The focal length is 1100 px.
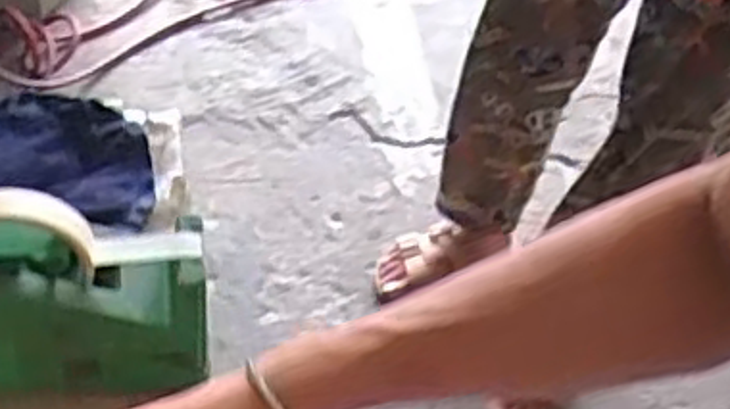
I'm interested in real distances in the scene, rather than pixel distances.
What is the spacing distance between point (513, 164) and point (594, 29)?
306mm

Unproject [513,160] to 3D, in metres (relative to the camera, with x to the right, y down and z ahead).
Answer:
(0.211, -0.062, 1.609)

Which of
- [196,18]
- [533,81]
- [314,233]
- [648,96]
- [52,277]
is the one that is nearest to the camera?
[52,277]

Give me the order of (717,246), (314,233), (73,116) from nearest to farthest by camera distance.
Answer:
(717,246), (73,116), (314,233)

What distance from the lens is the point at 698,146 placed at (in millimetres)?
1317

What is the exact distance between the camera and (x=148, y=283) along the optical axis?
0.62 meters

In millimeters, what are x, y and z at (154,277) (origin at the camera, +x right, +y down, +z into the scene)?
(-121, 42, 622)

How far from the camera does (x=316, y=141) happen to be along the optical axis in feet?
6.60

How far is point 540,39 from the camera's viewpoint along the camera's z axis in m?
1.36

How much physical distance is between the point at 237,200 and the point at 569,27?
739mm

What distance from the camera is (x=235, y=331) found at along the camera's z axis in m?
1.68

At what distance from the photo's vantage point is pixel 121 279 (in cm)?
62.1

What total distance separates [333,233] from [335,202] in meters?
0.07

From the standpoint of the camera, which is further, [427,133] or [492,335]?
[427,133]

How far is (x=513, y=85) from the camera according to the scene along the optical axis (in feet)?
4.81

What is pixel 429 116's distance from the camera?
2.06 metres

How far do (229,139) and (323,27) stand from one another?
34.8 centimetres

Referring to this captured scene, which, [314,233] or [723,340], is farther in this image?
[314,233]

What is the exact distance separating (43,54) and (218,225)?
496 mm

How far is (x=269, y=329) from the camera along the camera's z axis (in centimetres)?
168.7

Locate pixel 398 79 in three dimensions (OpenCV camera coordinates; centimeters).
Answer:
(6.2, -23.7, 212.5)

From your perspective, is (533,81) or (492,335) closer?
(492,335)

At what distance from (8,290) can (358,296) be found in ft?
3.92
